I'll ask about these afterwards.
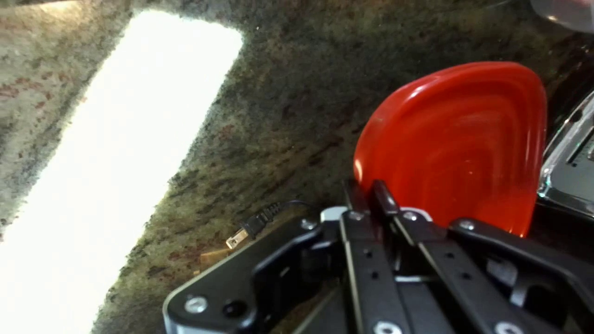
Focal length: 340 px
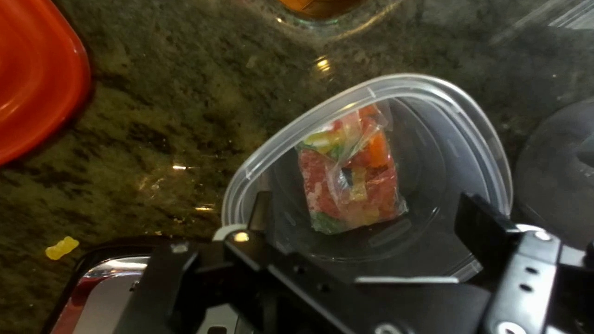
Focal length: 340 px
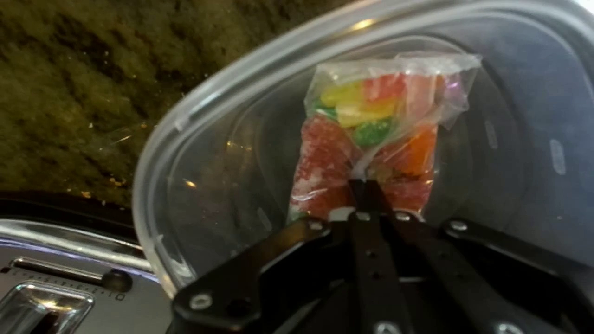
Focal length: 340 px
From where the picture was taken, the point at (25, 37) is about 171 millimetres away.
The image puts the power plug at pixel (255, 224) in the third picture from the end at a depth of 278 millimetres.
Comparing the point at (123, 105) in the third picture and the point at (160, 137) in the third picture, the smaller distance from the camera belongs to the point at (160, 137) in the third picture.
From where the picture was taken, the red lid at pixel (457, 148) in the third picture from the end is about 199 millimetres away.
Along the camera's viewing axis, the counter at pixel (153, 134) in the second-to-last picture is 262 millimetres out.
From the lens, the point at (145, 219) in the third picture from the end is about 270 millimetres away.
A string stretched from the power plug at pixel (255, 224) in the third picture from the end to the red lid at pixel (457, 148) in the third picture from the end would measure 161 millimetres.
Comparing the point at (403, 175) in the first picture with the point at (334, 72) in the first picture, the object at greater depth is the point at (334, 72) in the first picture.
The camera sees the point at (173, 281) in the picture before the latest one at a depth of 92 millimetres.
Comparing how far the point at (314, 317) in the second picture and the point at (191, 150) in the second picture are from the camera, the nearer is the point at (314, 317) in the second picture.
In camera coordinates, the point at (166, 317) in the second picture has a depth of 80 millimetres.
